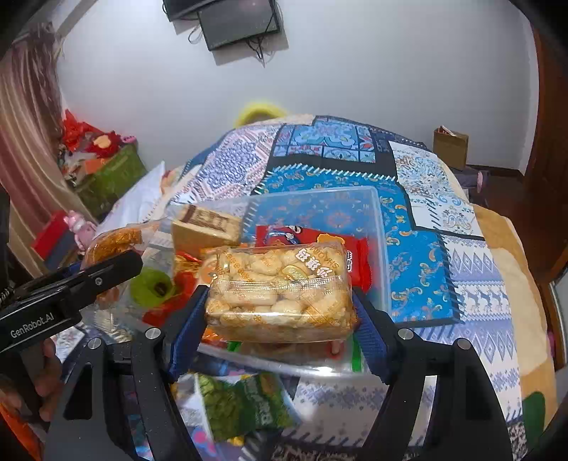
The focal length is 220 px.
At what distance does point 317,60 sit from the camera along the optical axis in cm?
86.6

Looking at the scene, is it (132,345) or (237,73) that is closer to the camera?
(132,345)

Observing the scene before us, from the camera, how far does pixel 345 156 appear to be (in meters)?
0.360

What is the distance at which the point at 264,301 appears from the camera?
3.93 inches

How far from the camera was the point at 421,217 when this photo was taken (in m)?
0.231

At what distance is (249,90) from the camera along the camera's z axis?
104.1 cm

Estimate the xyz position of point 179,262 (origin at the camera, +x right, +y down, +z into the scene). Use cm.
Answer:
(-10.6, 2.9, 22.0)

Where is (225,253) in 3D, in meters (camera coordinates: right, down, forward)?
(-0.029, 0.010, 0.124)

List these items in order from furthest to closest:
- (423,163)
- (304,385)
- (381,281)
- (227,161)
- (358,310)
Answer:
(227,161)
(423,163)
(304,385)
(381,281)
(358,310)

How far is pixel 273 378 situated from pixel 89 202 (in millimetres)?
1736

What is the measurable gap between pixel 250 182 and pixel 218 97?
1.054 metres

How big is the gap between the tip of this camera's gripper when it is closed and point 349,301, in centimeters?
4.8

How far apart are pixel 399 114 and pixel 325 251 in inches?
52.30

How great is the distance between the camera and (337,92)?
3.239ft

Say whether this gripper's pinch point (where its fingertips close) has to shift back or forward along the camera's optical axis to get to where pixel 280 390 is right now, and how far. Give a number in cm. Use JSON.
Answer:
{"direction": "forward", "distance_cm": 2.0}

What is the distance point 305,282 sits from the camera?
0.103 metres

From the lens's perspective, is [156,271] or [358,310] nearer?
[358,310]

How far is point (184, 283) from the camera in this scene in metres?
0.204

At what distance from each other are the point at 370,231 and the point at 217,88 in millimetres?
1258

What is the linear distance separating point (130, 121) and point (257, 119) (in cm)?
97.4

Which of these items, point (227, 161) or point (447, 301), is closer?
point (447, 301)

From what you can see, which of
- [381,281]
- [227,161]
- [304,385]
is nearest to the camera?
[381,281]

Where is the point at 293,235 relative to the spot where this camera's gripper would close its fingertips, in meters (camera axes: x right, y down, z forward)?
(0.014, -0.036, 0.085)

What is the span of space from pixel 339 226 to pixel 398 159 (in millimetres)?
210

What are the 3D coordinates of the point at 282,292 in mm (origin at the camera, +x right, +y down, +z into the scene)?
(3, 27, 102)

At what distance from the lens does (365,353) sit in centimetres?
7.7

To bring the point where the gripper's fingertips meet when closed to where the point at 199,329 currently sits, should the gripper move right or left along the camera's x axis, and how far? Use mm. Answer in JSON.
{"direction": "left", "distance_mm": 37}
